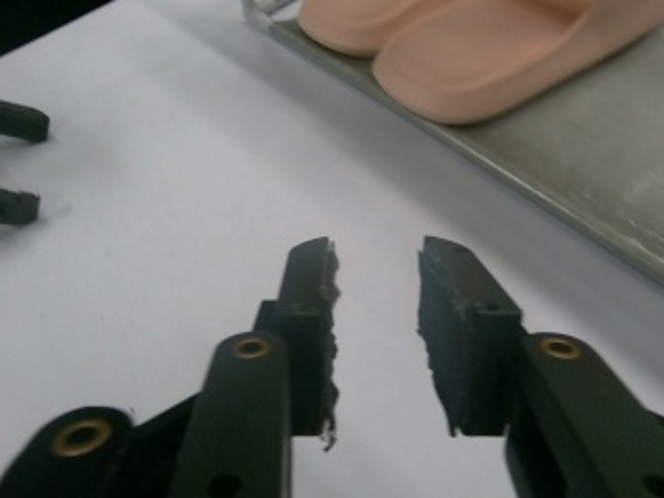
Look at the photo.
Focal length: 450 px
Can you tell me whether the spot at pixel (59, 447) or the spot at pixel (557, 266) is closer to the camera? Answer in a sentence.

The spot at pixel (59, 447) and the spot at pixel (557, 266) differ in depth, and the closer of them is the spot at pixel (59, 447).

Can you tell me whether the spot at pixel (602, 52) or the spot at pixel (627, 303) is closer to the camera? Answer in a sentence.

The spot at pixel (602, 52) and the spot at pixel (627, 303) differ in depth, and the closer of them is the spot at pixel (627, 303).

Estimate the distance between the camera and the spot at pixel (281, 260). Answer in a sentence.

The distance between the lens and the spot at pixel (281, 260) is 24.8cm.

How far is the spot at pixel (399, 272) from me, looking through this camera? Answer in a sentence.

The distance from the camera to the spot at pixel (399, 272) is 23.4cm.

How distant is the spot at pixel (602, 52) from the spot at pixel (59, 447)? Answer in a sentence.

The estimated distance from the spot at pixel (602, 52) to the spot at pixel (59, 447) is 33.5cm.

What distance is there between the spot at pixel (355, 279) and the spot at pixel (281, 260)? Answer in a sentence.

In the real scene, the spot at pixel (355, 279) and the spot at pixel (281, 260) are separated by 4.3cm, point to point.

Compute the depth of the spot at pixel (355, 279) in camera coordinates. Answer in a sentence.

The distance between the lens and the spot at pixel (355, 279) is 23.6cm.

